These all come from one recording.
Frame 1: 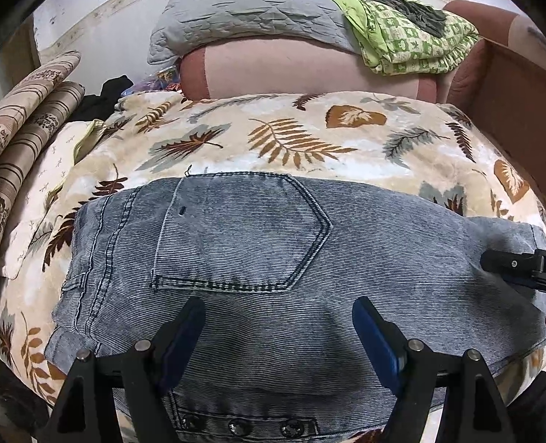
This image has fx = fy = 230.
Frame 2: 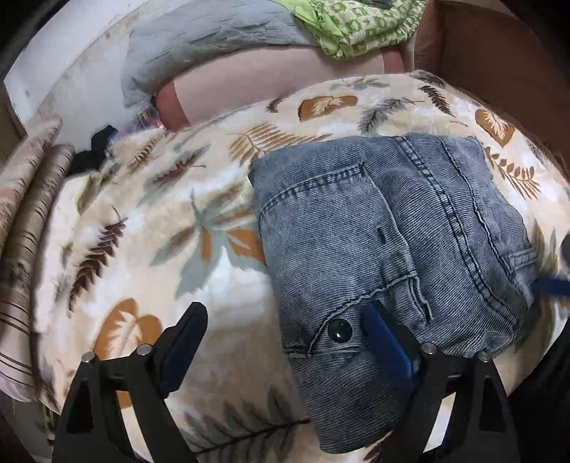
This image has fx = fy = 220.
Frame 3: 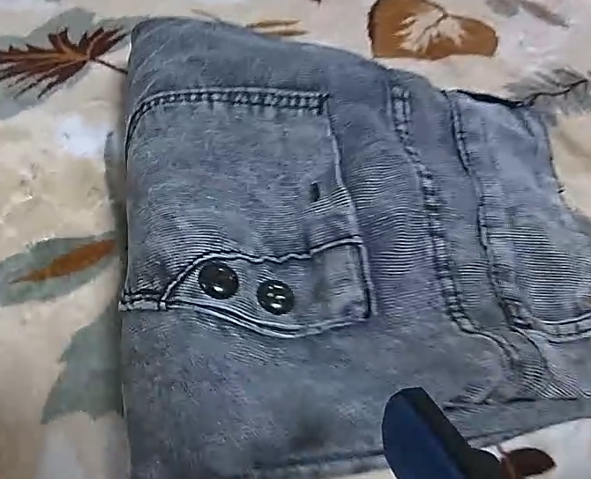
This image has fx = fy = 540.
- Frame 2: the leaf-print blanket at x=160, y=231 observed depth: 24.8 cm
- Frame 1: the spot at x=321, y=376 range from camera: 11.1 cm
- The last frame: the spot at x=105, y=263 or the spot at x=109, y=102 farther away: the spot at x=109, y=102
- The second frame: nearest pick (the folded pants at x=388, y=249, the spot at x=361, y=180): the folded pants at x=388, y=249
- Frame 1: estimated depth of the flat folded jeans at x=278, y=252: 16.3 cm
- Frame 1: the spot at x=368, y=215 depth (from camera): 16.9 cm
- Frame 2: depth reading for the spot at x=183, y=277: 19.6 cm
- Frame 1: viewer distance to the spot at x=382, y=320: 8.3 cm
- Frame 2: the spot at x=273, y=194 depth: 17.1 cm
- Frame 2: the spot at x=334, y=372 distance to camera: 10.1 cm
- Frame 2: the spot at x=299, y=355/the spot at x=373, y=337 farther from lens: the spot at x=299, y=355
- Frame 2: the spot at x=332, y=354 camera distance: 10.7 cm
